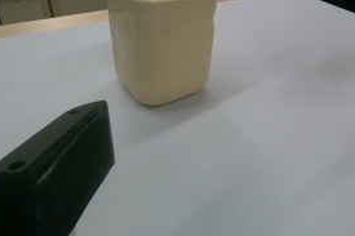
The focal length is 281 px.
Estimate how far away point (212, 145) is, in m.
0.248
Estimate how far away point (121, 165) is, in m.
0.220
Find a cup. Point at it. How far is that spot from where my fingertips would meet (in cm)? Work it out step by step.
Where the fingertips would meet: pixel (241, 110), depth ~ 11.4 cm
Cup: pixel (161, 34), depth ~ 23.0 cm
Ahead = object depth - fingertip depth = 23.0 - 11.4 = 11.6 cm
Right of the fingertips ~ -5.5 cm
Down from the fingertips ~ -5.5 cm
Distance = sqrt(ahead**2 + right**2 + down**2) = sqrt(11.6**2 + (-5.5)**2 + (-5.5)**2) = 14.0 cm
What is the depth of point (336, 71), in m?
0.383
